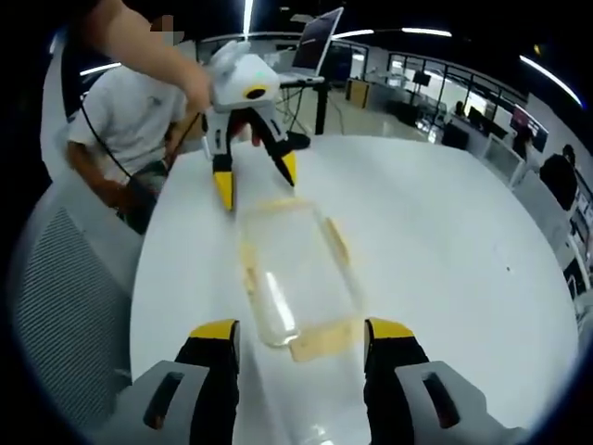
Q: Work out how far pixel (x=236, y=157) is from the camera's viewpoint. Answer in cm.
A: 38.3cm, roughly.
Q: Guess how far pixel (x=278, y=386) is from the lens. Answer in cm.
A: Approximately 12.9cm.
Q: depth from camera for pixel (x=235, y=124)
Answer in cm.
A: Roughly 24.8cm.
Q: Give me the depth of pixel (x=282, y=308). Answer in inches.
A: Depth: 7.1in.
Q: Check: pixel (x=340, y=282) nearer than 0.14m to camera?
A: No.
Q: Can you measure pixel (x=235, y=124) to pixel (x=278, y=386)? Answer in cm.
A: Somewhere around 32.1cm.
